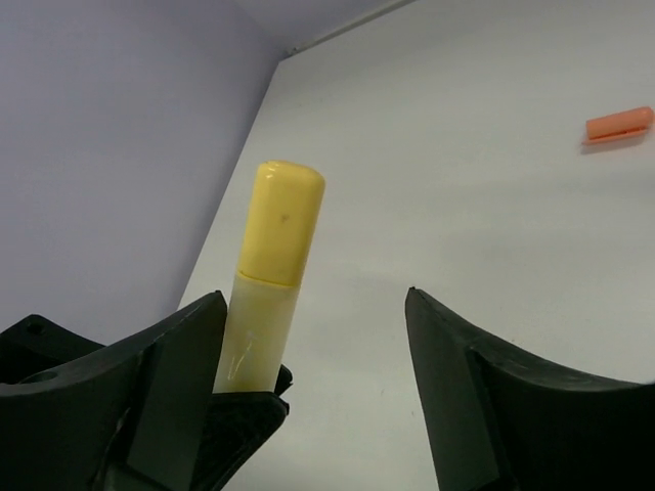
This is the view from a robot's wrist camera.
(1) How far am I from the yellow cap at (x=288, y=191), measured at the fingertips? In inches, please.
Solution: 1.6 inches
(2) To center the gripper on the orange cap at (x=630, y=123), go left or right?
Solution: right
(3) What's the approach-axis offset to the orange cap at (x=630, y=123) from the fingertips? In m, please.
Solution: 0.170 meters
